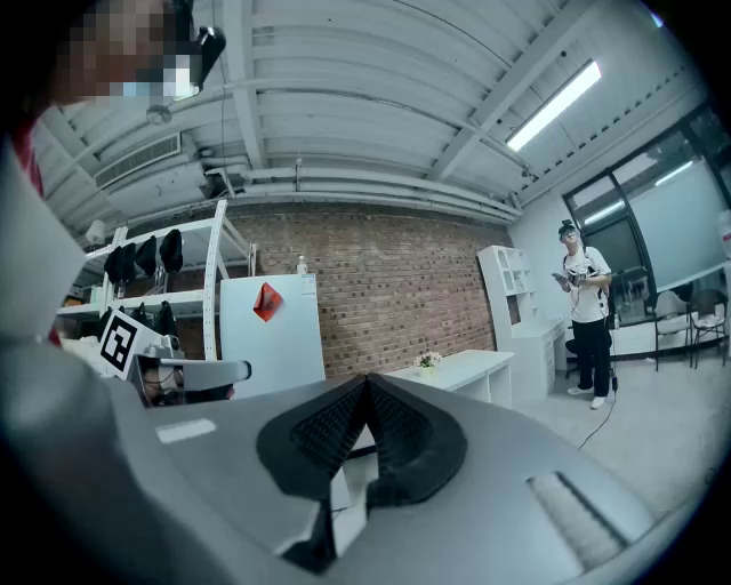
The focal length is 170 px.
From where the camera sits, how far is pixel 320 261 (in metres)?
1.54

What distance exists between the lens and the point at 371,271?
1653 mm

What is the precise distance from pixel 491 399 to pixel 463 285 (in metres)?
1.29

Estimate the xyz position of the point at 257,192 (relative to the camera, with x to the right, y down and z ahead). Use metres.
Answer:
(-1.013, -0.893, 1.305)

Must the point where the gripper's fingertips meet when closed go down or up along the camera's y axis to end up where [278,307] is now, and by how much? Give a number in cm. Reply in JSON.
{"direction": "down", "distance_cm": 4.0}

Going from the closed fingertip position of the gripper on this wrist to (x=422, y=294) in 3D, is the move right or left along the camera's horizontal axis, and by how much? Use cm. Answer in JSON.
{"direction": "right", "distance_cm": 57.4}

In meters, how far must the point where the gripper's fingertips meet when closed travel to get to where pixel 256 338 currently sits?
0.85

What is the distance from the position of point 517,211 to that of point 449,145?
5.391 ft

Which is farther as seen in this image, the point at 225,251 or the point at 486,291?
the point at 486,291

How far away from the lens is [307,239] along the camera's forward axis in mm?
1561

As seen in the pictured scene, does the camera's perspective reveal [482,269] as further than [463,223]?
No

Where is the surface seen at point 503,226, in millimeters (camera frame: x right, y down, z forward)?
(2445, -1129, 2535)

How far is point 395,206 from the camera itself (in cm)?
194.0

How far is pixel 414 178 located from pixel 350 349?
5.658 ft

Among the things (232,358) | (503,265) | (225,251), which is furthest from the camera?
(503,265)

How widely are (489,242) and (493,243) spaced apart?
0.392 ft

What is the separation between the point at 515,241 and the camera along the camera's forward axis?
93.97 inches

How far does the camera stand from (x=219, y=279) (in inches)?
44.50

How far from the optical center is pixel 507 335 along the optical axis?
1664mm

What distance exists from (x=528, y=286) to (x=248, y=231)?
3524 mm

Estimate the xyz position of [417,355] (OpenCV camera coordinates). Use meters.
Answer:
(0.485, 0.649, 1.579)

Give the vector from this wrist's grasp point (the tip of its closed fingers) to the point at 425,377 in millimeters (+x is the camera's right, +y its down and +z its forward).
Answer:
(442, 612, 1070)

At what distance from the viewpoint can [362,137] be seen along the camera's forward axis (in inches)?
52.45

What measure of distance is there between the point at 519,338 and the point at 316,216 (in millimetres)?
2566

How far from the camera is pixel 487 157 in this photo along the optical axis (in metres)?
1.53

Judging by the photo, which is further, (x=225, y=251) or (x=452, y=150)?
(x=452, y=150)

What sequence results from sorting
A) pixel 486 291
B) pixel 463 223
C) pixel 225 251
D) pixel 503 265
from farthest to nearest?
pixel 463 223, pixel 486 291, pixel 503 265, pixel 225 251
